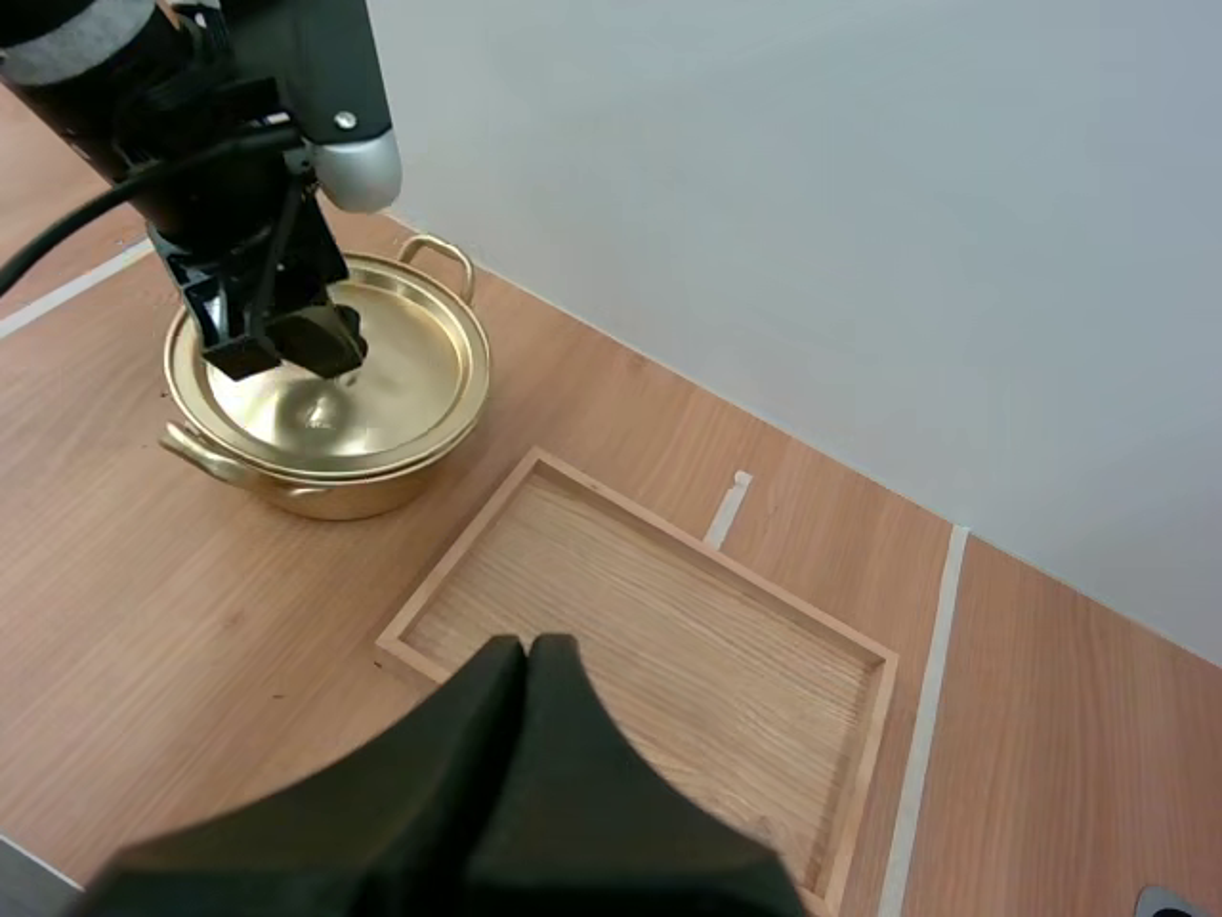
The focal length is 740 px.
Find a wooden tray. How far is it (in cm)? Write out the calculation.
Position in the image: (749, 696)
Edges: (449, 550), (867, 789)
Span in the image = sqrt((867 - 449)**2 + (789 - 550)**2) = 482 px
Real span ~ 25.9 cm
Distance from the camera = focal length * real span / span in the image = 740 * 25.9 / 482 = 39.8 cm
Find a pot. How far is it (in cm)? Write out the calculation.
Position in the image: (346, 447)
Edges: (163, 438), (488, 350)
Span in the image = sqrt((488 - 163)**2 + (438 - 350)**2) = 337 px
Real span ~ 17.5 cm
Distance from the camera = focal length * real span / span in the image = 740 * 17.5 / 337 = 38.4 cm
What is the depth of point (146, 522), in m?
0.40
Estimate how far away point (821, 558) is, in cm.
50.2
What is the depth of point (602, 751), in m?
0.08
